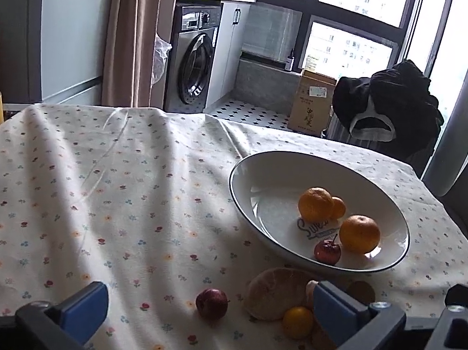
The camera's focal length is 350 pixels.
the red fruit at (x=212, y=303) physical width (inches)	0.9
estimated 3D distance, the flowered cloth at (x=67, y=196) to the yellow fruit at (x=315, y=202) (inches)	9.9
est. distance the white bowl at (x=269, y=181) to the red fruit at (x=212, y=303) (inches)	7.5
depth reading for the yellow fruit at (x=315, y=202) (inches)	13.8
